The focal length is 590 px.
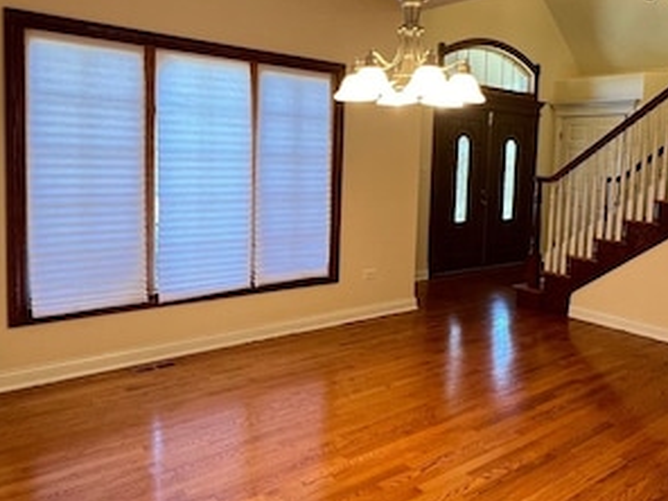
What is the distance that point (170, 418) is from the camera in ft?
11.1

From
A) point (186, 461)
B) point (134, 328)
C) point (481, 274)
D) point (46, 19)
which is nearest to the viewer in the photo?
point (186, 461)

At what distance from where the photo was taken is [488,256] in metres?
7.64

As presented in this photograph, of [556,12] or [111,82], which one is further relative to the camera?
[556,12]

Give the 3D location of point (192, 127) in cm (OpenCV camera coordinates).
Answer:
(-96, -88, 417)

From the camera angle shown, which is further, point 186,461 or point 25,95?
point 25,95

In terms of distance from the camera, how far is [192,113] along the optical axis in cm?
415

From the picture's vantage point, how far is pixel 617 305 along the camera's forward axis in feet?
16.6

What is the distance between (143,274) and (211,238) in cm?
53

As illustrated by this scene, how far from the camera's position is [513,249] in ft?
26.0

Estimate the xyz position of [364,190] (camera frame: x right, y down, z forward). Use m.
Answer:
(0.30, -0.54, 5.13)

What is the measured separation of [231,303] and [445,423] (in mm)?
1960

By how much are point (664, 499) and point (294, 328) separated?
9.79 ft

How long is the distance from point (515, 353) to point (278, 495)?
245 centimetres

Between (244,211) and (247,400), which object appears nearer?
(247,400)

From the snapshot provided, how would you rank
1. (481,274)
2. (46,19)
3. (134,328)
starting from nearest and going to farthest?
(46,19), (134,328), (481,274)

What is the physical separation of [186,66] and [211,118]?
387 millimetres

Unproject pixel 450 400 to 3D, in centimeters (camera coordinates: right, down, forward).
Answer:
(73, 90, 359)

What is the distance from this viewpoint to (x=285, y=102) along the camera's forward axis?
180 inches

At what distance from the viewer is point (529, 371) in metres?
4.08

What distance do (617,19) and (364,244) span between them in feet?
15.6

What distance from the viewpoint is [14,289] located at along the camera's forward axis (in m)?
3.72

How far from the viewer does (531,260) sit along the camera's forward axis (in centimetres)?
584
